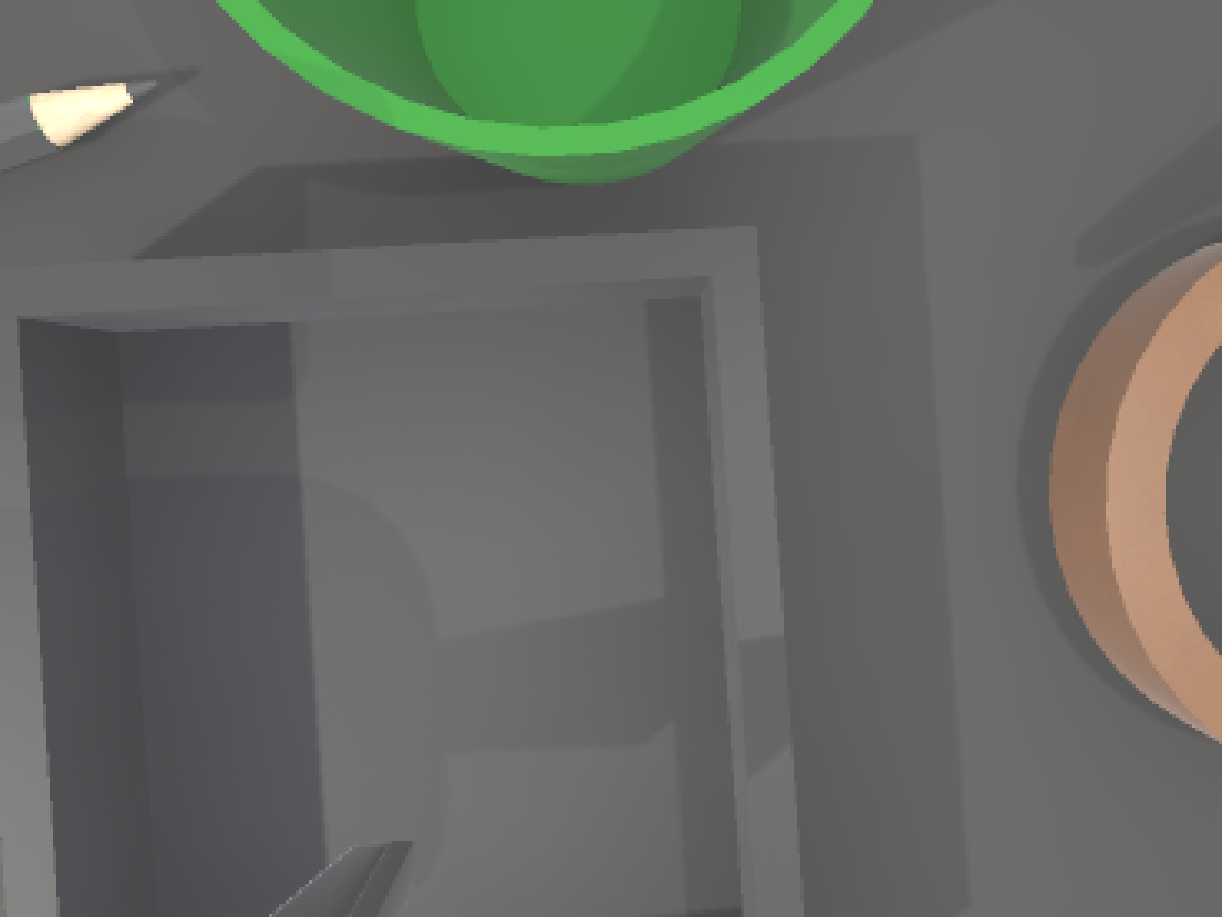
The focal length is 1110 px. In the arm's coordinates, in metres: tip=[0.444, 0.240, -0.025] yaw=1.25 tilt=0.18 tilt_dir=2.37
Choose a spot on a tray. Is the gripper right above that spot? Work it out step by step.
Tray: at (406, 669)
Going straight down, the gripper lands at: (753, 666)
Gap right in the image ≈ -0.056 m
Gap up in the image ≈ -0.006 m
Image right, in the arm's axes = (cos(yaw), sin(yaw)) = (cos(1.25), sin(1.25)) = (0.315, 0.949)
Image up, in the arm's axes = (-sin(yaw), cos(yaw)) = (-0.949, 0.315)
Move = gap right × image right + gap up × image up = -0.056 × (0.315, 0.949) + (-0.006) × (-0.949, 0.315) = (-0.012, -0.055) m
New position = tip + move = (0.444, 0.240) + (-0.012, -0.055) = (0.432, 0.185) m
Length of the move = √((-0.012)² + (-0.055)²) = 0.056 m
Lined up (within 0.02 m)? 0.056 ≥ 0.02, so no
